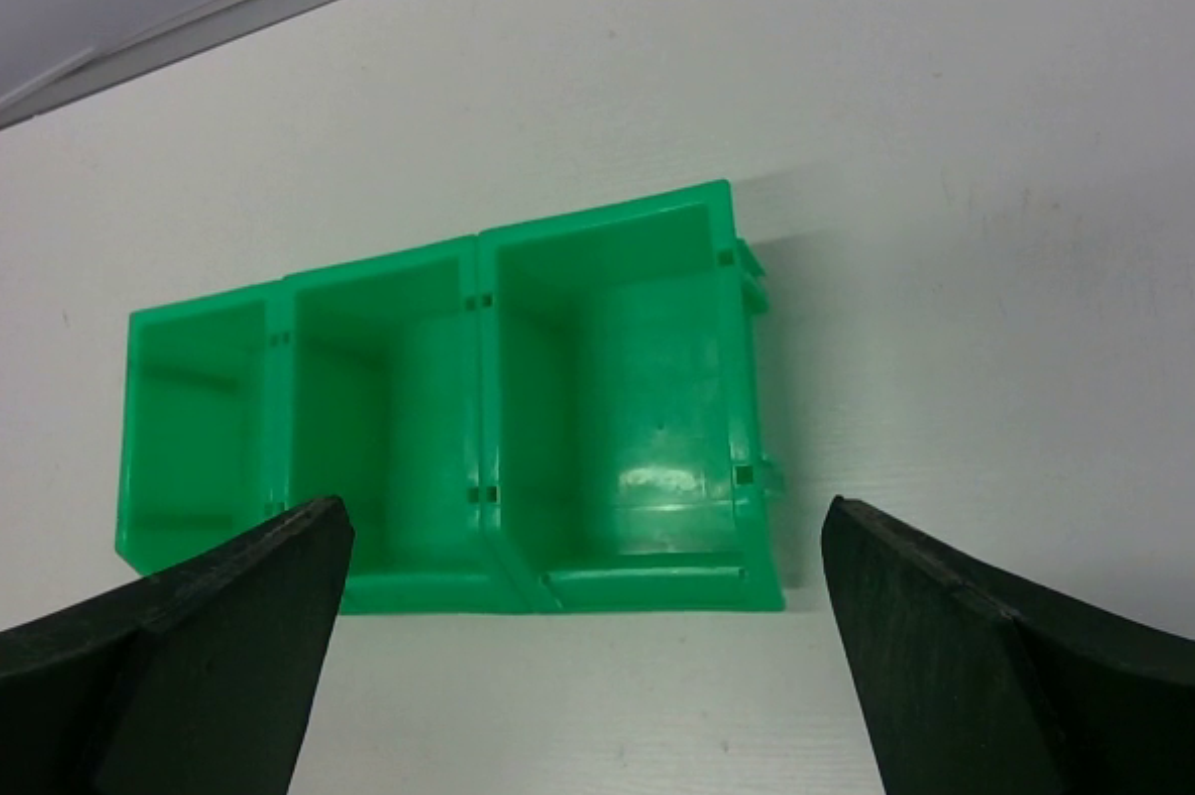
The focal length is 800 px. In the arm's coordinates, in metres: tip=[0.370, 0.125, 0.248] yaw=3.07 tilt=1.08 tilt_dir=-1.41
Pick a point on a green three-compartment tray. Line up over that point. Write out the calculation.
Green three-compartment tray: at (521, 400)
Spot straight below the gripper: (770, 531)
Gap right in the image ≈ -0.115 m
Gap up in the image ≈ 0.062 m
Image right, in the arm's axes = (cos(yaw), sin(yaw)) = (cos(3.07), sin(3.07)) = (-0.997, 0.072)
Image up, in the arm's axes = (-sin(yaw), cos(yaw)) = (-0.072, -0.997)
Move = gap right × image right + gap up × image up = -0.115 × (-0.997, 0.072) + 0.062 × (-0.072, -0.997) = (0.110, -0.070) m
Target = tip + move = (0.370, 0.125) + (0.110, -0.070) = (0.480, 0.055) m
Length of the move = √(0.110² + (-0.070)²) = 0.130 m
Lined up before the move (within 0.02 m)? 0.130 ≥ 0.02, so no
